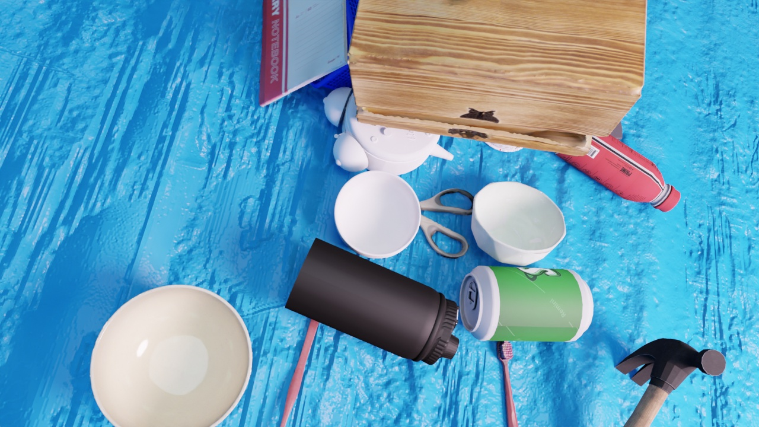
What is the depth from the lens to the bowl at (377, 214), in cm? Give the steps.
Edge pixels: (377, 170), (377, 258)
True size parallel to the image plane ~ 10.8 cm
Size in pixels = 258 - 170 = 88 px
Focal length ~ 540 px
Distance = focal length * true size / size in pixels = 540 * 10.8 / 88 = 66.3 cm
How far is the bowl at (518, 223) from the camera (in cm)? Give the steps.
Edge pixels: (471, 224), (565, 224)
True size parallel to the image plane ~ 11.9 cm
Size in pixels = 565 - 471 = 94 px
Distance = focal length * true size / size in pixels = 540 * 11.9 / 94 = 68.4 cm
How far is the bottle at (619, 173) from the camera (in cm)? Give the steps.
Edge pixels: (557, 153), (680, 197)
True size parallel to the image plane ~ 18.1 cm
Size in pixels = sqrt((680 - 557)**2 + (197 - 153)**2) = 131 px
Distance = focal length * true size / size in pixels = 540 * 18.1 / 131 = 74.6 cm
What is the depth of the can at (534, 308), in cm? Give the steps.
Edge pixels: (459, 303), (593, 305)
True size parallel to the image plane ~ 16.1 cm
Size in pixels = sqrt((593 - 459)**2 + (305 - 303)**2) = 134 px
Distance = focal length * true size / size in pixels = 540 * 16.1 / 134 = 64.9 cm
